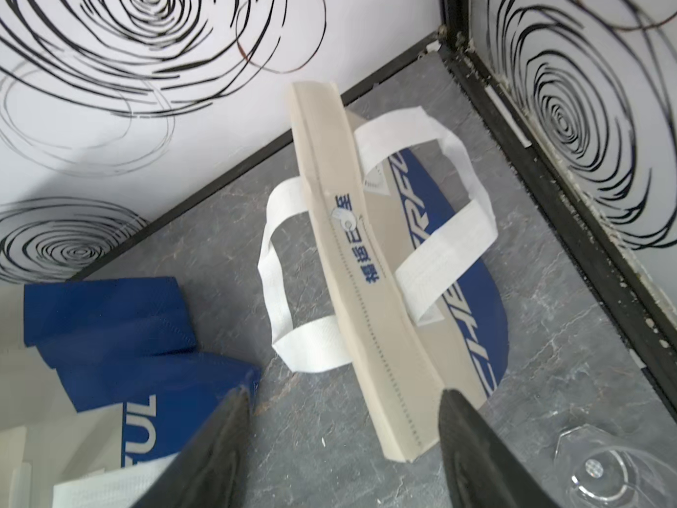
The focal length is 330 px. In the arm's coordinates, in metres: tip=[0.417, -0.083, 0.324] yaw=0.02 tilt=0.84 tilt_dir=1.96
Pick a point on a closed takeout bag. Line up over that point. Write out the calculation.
Closed takeout bag: pixel (361, 281)
Going straight down, the gripper lands at: (390, 382)
Offset right in the image ≈ -0.015 m
Offset up in the image ≈ 0.041 m
Image right, in the arm's axes = (cos(yaw), sin(yaw)) = (cos(0.02), sin(0.02)) = (1.000, 0.020)
Image up, in the arm's axes = (-sin(yaw), cos(yaw)) = (-0.020, 1.000)
Move = offset right · image right + offset up · image up = -0.015 · (1.000, 0.020) + 0.041 · (-0.020, 1.000) = (-0.016, 0.041) m
New position = tip + move = (0.417, -0.083) + (-0.016, 0.041) = (0.401, -0.042) m
Distance to move = √((-0.016)² + 0.041²) = 0.044 m
Lined up before moving (within 0.02 m)? 0.044 ≥ 0.02, so no
